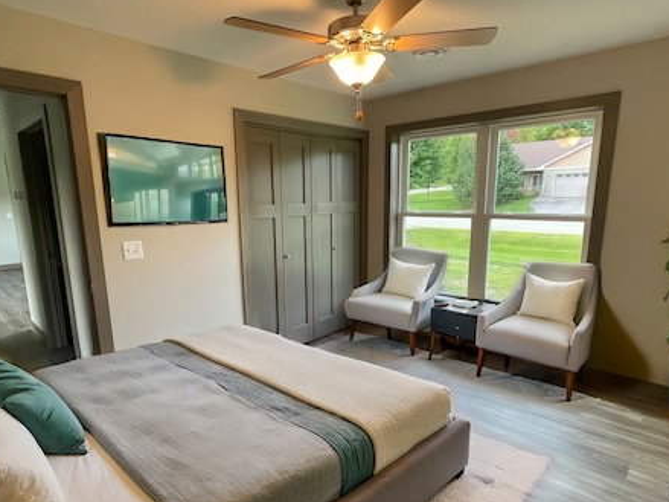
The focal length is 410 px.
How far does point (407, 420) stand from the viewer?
1766mm

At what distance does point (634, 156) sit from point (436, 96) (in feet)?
5.72

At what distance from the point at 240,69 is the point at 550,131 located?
2.65 metres

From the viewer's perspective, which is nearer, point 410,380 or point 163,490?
point 163,490

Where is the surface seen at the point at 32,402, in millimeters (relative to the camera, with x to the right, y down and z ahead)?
(-1067, 535, 1391)

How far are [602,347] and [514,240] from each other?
1.13 metres

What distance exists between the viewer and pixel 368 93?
437 cm

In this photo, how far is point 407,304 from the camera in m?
3.80

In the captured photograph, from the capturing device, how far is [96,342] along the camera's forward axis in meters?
2.72

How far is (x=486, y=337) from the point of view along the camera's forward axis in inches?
127

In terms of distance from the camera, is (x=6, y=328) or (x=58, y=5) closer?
(x=58, y=5)

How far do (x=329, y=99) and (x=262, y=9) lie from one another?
6.09 feet

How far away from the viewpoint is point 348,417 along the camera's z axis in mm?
1679

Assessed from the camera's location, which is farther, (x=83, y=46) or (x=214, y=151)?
(x=214, y=151)

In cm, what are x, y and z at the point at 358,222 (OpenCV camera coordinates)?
(27, -31, 467)

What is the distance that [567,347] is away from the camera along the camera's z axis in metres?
2.85

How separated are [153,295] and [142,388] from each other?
3.92 feet

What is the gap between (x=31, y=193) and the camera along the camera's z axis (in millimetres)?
3592

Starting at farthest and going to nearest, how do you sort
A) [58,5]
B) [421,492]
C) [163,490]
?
[58,5], [421,492], [163,490]

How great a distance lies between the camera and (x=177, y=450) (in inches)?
55.6

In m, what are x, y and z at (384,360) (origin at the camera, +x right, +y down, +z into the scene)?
(0.45, 1.00, 3.66)

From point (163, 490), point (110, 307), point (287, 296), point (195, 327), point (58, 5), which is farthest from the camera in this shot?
point (287, 296)

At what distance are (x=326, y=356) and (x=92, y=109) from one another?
212 cm
